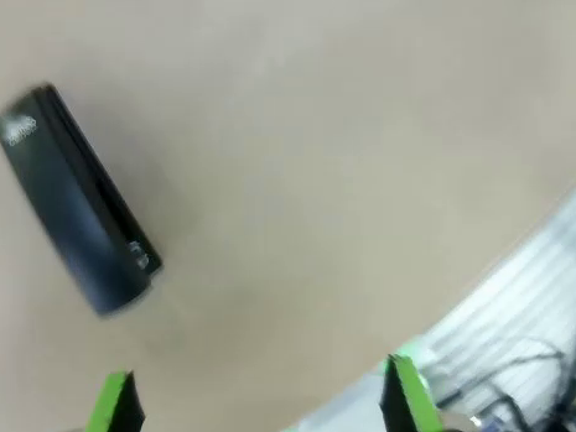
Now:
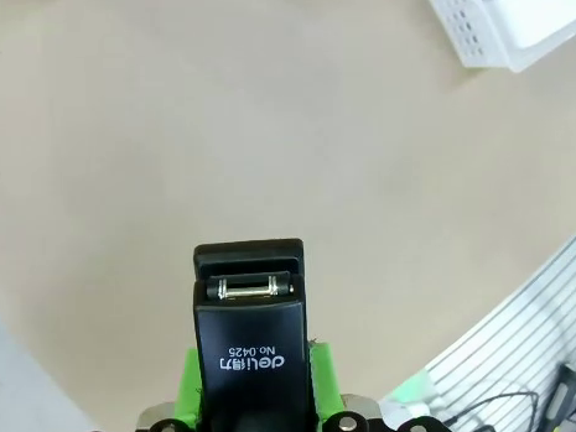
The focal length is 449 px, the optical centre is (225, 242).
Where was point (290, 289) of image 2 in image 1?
on the gripper
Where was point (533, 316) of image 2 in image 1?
[556, 258]
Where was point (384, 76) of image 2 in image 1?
out of view
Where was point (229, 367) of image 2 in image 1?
moved
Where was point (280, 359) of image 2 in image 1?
moved
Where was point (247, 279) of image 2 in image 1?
moved
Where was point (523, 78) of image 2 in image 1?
out of view
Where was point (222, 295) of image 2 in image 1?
moved
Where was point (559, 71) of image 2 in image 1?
out of view
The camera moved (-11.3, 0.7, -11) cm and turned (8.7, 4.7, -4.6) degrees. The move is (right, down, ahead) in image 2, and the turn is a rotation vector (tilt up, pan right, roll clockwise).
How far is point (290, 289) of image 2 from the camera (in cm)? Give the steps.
Same point in image 1: it moves with the camera, so can't triangulate
Depth by eye ≈ 11.4 cm
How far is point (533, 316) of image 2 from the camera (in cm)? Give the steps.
Same point in image 1: (556, 258)
Lens distortion: too large to triangulate
Depth by eye ≈ 58.3 cm
